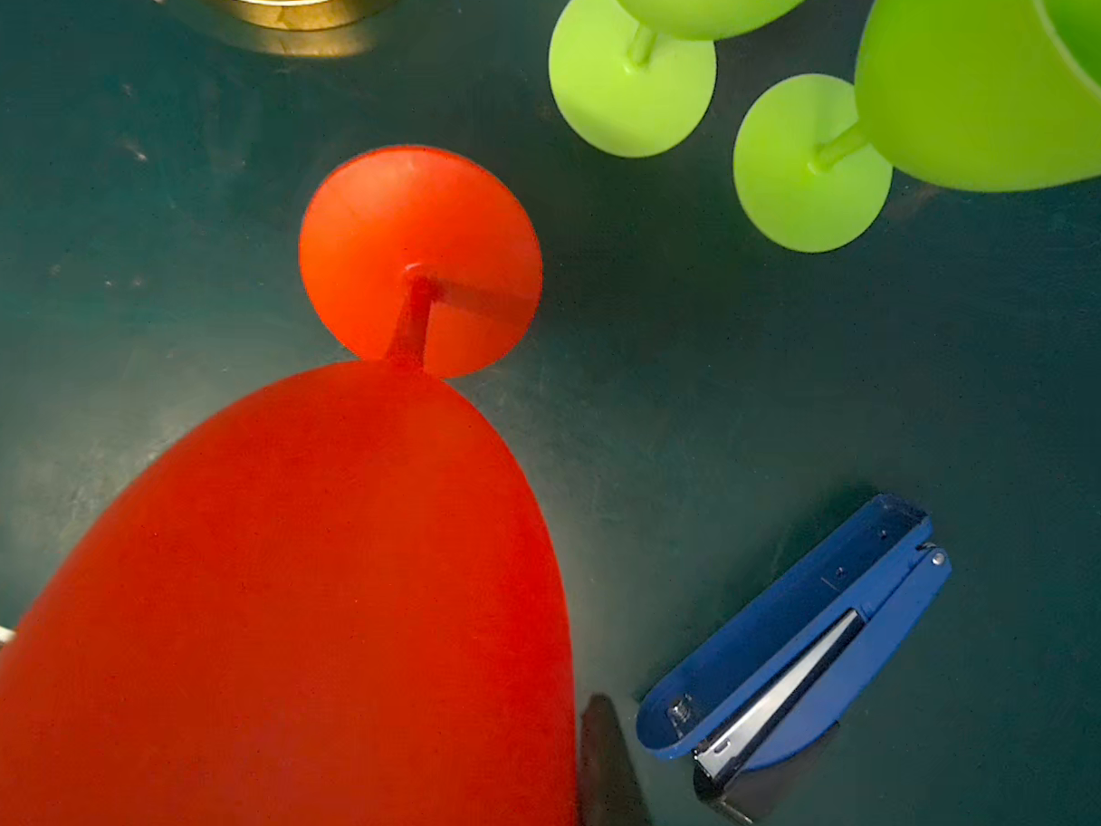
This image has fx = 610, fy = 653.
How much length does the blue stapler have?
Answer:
around 0.142 m
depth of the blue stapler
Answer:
I'd estimate 0.262 m.
